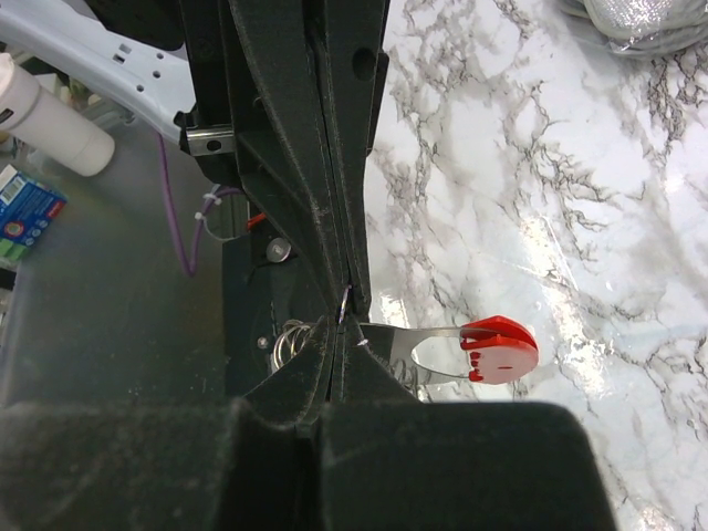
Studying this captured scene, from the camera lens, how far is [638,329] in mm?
322

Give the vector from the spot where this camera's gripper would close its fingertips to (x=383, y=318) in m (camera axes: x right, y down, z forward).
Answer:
(0.031, 0.027, 0.255)

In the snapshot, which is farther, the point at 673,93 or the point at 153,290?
the point at 153,290

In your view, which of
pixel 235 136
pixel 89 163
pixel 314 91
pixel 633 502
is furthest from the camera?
pixel 89 163

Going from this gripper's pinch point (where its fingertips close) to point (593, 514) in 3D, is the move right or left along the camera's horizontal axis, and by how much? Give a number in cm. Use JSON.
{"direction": "right", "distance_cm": 2.2}

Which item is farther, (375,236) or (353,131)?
(375,236)

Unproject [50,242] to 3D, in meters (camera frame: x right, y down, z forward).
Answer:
(-0.468, -0.038, 0.655)

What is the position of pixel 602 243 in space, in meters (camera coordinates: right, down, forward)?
(0.202, -0.020, 0.354)

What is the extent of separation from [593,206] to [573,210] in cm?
1.6

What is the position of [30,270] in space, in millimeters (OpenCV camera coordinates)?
(-494, 4, 649)

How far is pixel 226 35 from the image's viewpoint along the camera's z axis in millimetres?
134

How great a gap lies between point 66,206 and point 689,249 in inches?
31.25

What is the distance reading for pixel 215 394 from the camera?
0.442 m

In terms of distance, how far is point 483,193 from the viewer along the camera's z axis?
1.353ft

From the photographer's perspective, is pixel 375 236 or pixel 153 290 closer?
pixel 375 236

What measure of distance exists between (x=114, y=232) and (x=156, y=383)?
0.813ft

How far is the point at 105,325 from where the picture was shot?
1.778ft

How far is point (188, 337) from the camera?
48.2 cm

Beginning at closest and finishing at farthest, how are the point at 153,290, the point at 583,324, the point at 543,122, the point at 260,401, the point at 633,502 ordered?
the point at 260,401, the point at 633,502, the point at 583,324, the point at 543,122, the point at 153,290

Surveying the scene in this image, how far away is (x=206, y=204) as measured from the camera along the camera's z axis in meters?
0.546

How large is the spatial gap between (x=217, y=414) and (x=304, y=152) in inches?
4.25

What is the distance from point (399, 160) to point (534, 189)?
0.142 meters

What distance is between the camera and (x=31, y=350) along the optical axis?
1.907 feet

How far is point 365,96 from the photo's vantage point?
0.444 feet

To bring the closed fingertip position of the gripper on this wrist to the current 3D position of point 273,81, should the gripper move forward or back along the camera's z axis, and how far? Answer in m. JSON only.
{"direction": "back", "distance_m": 0.023}

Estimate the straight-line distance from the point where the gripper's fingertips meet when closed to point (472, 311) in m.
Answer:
0.251

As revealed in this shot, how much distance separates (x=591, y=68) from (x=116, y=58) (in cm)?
43.2
